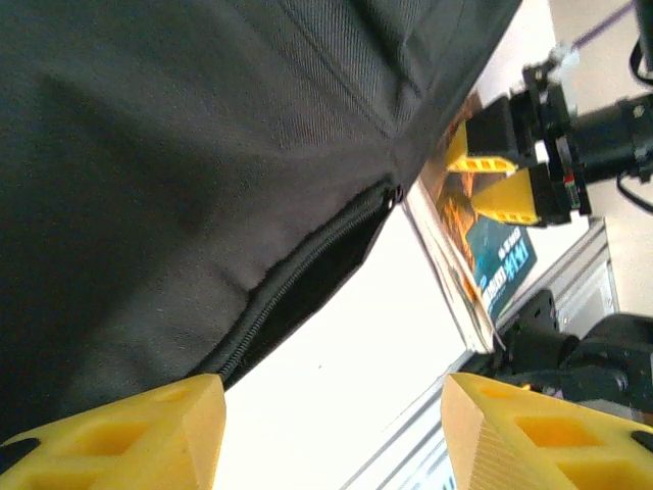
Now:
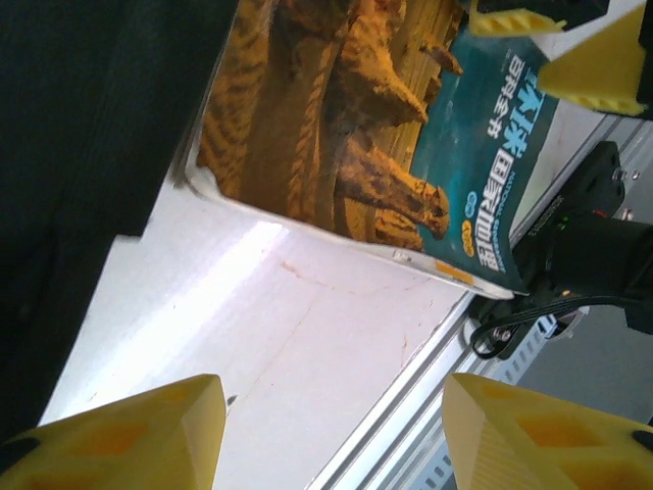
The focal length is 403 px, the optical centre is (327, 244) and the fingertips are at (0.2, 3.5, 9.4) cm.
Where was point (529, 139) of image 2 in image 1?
[515, 275]
